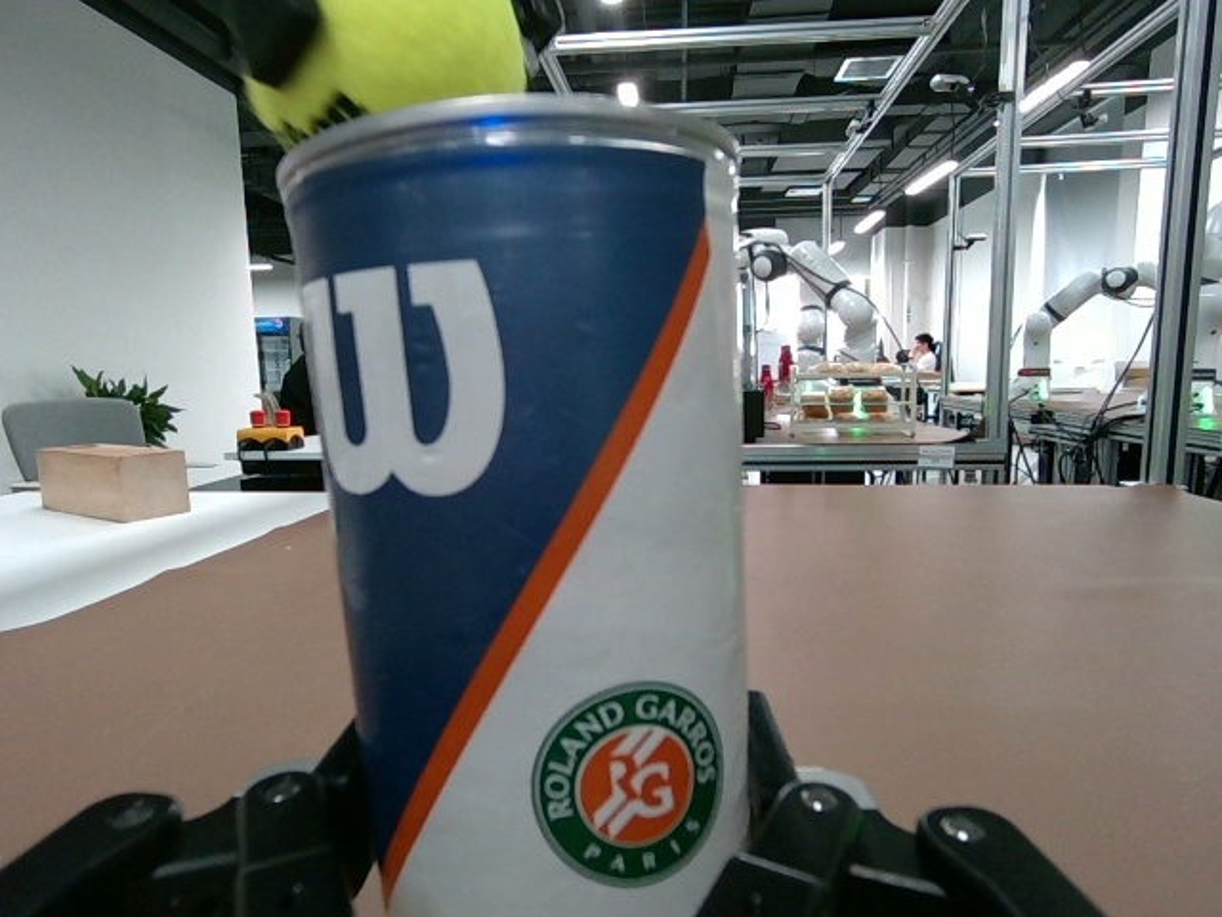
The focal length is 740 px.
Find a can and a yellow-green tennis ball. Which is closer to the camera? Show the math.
Can: at (516, 258), depth: about 8.2 cm
Yellow-green tennis ball: at (379, 56), depth: about 10.8 cm
Depths: 8.2 < 10.8
Closer to the camera: can
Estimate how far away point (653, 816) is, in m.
0.096
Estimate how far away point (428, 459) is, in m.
0.087
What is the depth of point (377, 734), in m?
0.102
